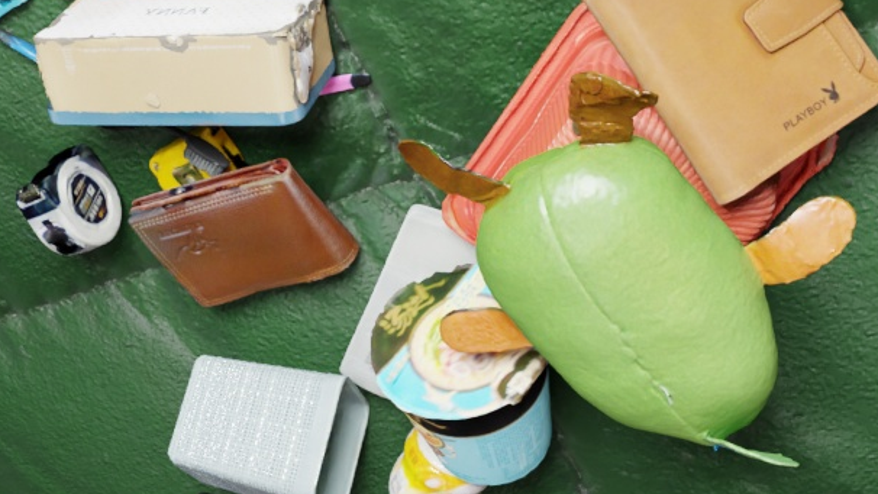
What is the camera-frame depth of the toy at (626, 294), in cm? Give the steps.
Edge pixels: (400, 143), (795, 466)
Real size across the view ≈ 26.1 cm
Size in pixels = √((795 - 400)² + (466 - 143)²) = 510 px
Focal length ≈ 1330 px
Depth = focal length · real size / size in pixels = 1330 · 26.1 / 510 = 68.1 cm
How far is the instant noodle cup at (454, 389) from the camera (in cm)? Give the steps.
Edge pixels: (400, 289), (532, 472)
Real size across the view ≈ 14.1 cm
Size in pixels = √((532 - 400)² + (472 - 289)²) = 226 px
Depth = focal length · real size / size in pixels = 1330 · 14.1 / 226 = 83.0 cm
